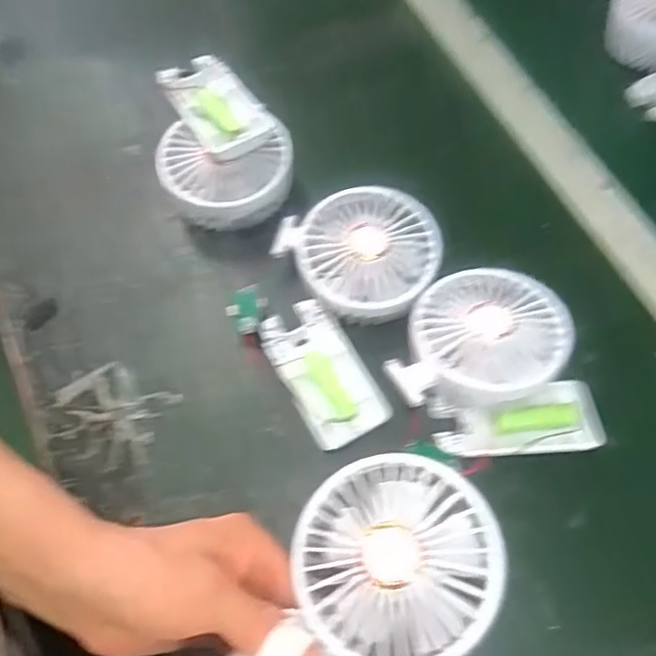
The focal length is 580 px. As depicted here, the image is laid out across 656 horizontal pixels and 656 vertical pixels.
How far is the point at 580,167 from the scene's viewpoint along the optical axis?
1.481ft

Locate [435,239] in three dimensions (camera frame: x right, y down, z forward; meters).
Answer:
(0.068, -0.056, 0.370)

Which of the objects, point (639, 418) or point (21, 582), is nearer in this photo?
point (21, 582)

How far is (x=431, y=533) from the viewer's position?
0.244 meters

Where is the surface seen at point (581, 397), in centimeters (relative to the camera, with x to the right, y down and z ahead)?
(15.4, 4.3, 35.6)

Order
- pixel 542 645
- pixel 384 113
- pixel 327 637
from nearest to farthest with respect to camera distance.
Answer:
pixel 327 637, pixel 542 645, pixel 384 113

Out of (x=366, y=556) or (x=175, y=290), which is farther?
(x=175, y=290)

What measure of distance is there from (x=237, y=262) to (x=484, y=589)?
0.263m

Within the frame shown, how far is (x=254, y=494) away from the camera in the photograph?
13.62 inches

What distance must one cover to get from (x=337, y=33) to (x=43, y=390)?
37.3 centimetres

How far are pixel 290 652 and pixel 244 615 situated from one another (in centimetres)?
2.3

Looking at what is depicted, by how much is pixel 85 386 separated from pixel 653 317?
1.234 feet

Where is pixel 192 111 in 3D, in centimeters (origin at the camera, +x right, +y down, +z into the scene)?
(-9.2, -14.6, 39.4)

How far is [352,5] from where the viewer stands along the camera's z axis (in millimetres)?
519

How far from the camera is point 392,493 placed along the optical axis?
0.257 meters

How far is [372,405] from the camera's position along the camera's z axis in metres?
0.358

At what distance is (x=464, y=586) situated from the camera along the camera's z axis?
232mm

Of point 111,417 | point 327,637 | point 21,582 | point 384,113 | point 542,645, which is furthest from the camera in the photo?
point 384,113

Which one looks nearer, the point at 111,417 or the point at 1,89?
the point at 111,417

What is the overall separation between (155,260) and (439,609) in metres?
0.290

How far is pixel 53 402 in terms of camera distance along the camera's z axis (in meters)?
0.369

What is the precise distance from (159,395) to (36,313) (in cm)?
10.6

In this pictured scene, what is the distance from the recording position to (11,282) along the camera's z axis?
403mm
